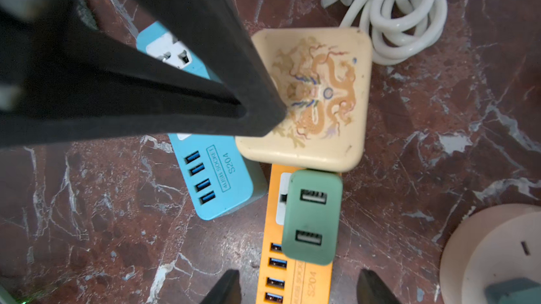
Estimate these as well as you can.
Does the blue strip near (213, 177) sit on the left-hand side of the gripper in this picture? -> Yes
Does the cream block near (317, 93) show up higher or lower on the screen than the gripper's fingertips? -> Higher
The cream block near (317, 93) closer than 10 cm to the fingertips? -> Yes
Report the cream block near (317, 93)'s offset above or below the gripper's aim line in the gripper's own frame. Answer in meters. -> 0.069 m up
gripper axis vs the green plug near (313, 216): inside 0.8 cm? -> No
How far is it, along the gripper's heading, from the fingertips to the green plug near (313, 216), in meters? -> 0.016 m
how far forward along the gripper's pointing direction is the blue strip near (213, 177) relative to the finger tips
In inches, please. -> 2.9 in
